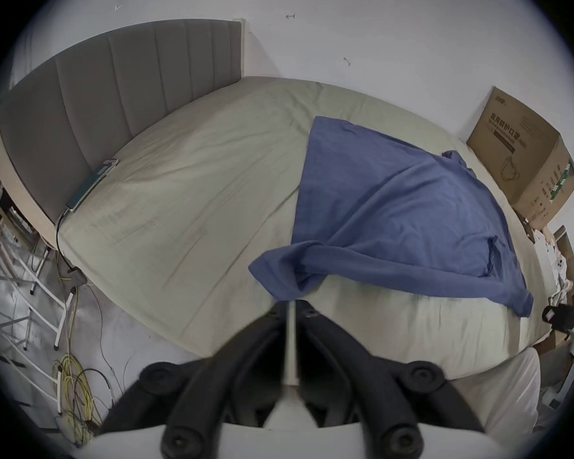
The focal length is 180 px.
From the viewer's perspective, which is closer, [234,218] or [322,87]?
[234,218]

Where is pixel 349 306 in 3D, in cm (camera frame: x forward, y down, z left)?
(17.6, 8.1, -6.5)

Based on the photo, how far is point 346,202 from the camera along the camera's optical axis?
0.26 meters

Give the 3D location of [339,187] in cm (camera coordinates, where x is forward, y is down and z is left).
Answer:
(27.4, -6.5, -8.0)

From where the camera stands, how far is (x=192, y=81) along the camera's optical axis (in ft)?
1.58

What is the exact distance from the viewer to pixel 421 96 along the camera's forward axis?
67.4 centimetres

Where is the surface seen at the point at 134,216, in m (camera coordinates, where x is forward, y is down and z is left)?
(0.211, -0.018, 0.223)

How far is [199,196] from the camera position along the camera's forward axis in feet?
0.80

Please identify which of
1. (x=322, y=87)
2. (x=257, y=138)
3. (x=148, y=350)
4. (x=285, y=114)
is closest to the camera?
(x=148, y=350)

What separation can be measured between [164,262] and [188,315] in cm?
6.9

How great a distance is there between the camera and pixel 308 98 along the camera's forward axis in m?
0.56

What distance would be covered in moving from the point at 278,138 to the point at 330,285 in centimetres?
30.6

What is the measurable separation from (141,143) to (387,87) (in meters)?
1.15

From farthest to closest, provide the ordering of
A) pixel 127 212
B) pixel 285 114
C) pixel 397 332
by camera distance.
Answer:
pixel 285 114 → pixel 127 212 → pixel 397 332

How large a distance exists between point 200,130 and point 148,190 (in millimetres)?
215

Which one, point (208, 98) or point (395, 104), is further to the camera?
point (395, 104)

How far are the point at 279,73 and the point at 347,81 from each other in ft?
1.26

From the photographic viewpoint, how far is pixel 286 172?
0.29 meters

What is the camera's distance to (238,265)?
0.19 meters

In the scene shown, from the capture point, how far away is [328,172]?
296 mm

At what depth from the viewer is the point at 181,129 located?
374mm

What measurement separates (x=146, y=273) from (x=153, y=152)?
293 mm

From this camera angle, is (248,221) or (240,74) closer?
(248,221)
